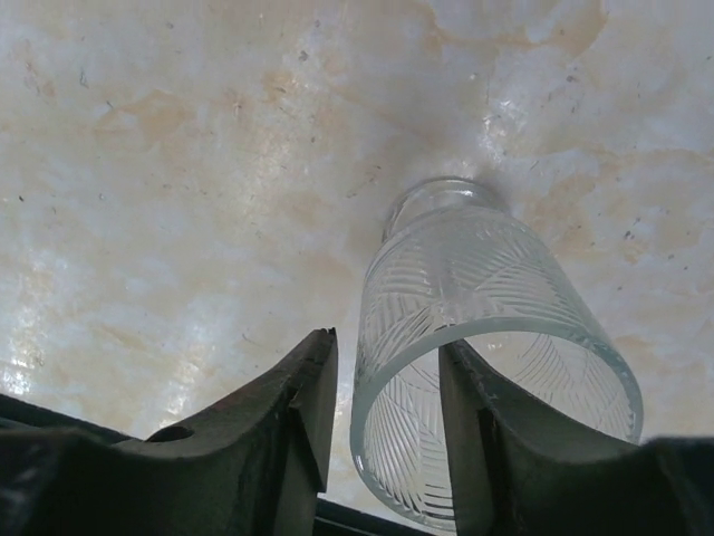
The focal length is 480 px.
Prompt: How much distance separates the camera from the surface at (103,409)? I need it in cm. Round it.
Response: 27 cm.

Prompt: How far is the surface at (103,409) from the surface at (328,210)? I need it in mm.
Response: 170 mm.

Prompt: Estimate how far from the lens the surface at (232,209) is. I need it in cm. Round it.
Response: 21 cm.

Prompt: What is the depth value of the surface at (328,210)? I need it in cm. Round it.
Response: 21 cm.

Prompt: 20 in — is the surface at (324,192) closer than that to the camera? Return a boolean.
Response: True

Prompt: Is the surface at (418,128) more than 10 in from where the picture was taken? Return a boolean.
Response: False

